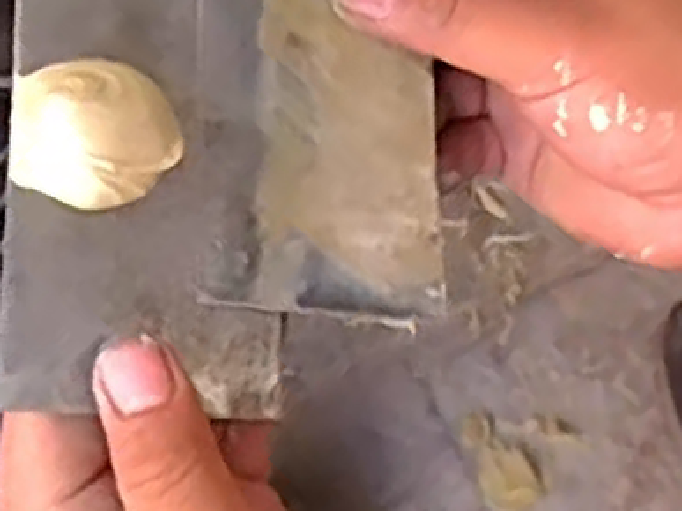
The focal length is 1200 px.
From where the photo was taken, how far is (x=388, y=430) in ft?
2.93

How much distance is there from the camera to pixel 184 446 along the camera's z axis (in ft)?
0.88

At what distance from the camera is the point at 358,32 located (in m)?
0.35

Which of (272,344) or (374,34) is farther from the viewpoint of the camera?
(374,34)

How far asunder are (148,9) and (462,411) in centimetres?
62.6

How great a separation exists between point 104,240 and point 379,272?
0.08m

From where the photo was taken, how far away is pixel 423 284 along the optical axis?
0.34m

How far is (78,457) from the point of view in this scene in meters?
0.28

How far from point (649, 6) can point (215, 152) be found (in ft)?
0.41

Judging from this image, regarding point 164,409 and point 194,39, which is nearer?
point 164,409

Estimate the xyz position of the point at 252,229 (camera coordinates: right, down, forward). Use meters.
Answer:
(-0.023, -0.007, 0.317)

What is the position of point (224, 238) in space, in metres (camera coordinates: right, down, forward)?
(-0.030, -0.004, 0.312)

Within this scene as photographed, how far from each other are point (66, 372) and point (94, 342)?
10mm

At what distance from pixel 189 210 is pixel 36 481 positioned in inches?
3.04

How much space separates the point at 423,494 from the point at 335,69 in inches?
23.12

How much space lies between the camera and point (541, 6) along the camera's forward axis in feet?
1.08

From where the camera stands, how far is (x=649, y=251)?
353mm

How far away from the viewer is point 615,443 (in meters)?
0.88

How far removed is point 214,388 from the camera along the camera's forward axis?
30.2cm

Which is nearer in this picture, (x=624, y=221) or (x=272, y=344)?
(x=272, y=344)

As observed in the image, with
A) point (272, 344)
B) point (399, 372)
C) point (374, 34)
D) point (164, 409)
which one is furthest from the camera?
point (399, 372)

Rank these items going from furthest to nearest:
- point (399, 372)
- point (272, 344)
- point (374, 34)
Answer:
point (399, 372), point (374, 34), point (272, 344)

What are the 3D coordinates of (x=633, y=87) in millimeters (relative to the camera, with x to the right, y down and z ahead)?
(79, -45, 322)
